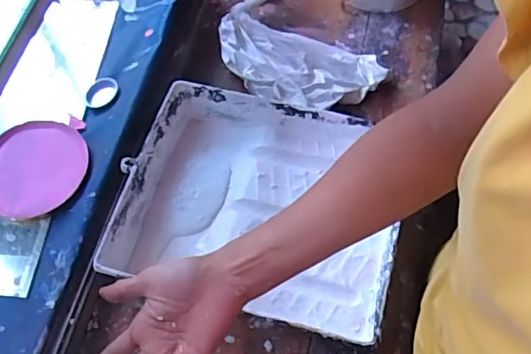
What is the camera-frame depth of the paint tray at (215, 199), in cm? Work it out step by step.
Edges: (123, 166), (395, 243)
True span parallel to the image plane ≈ 37.0 cm
Apparent span = √((395 - 123)² + (243 - 166)²) = 283 px
Focal length ≈ 510 px
Depth = focal length × true span / apparent span = 510 × 37.0 / 283 = 66.7 cm
